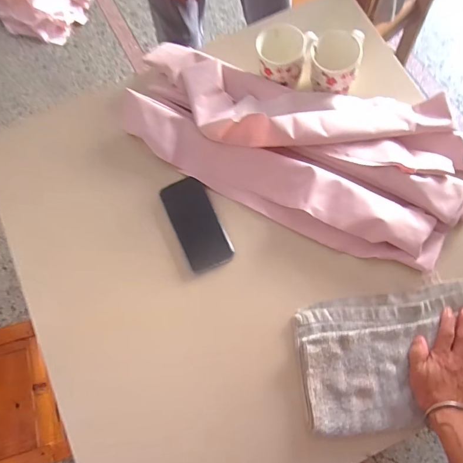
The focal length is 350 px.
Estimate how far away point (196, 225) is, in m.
0.613
